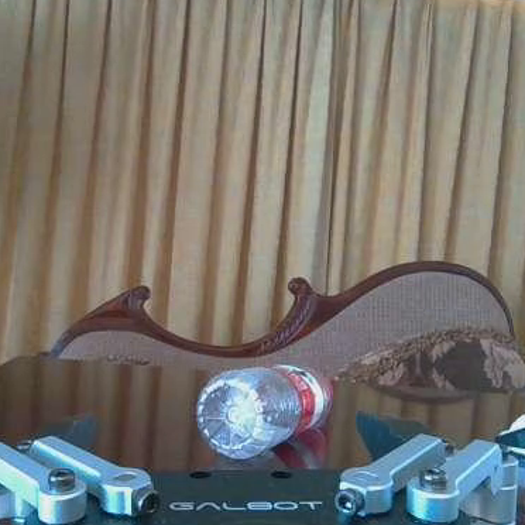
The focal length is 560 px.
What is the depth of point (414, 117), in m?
2.578
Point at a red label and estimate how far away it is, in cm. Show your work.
Pixel: (308, 400)
Edges: (297, 367), (315, 424)
Apparent size = √((315 − 297)² + (424 − 367)²) = 60 px
Actual size ≈ 5.3 cm
Depth = focal length × actual size ÷ apparent size = 560 × 5.3 ÷ 60 = 49.5 cm
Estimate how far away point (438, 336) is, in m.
1.756
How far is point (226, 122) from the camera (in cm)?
249.8
